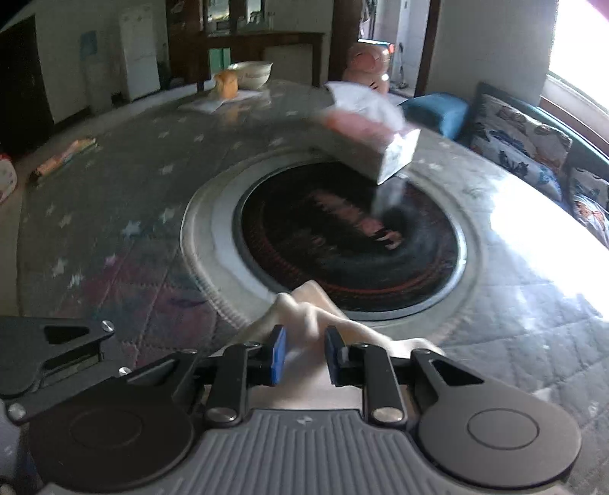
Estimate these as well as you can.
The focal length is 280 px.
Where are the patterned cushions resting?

They are on the blue seat beside the window.

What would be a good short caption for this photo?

Robot gripper at a round table

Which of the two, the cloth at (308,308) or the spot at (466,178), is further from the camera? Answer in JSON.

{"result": "spot at (466,178)"}

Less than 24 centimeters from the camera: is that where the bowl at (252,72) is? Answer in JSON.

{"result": false}

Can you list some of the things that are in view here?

Gripper, pale cloth, tissue box, bowl, cushions, table

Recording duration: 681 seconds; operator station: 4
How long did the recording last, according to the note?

681 seconds

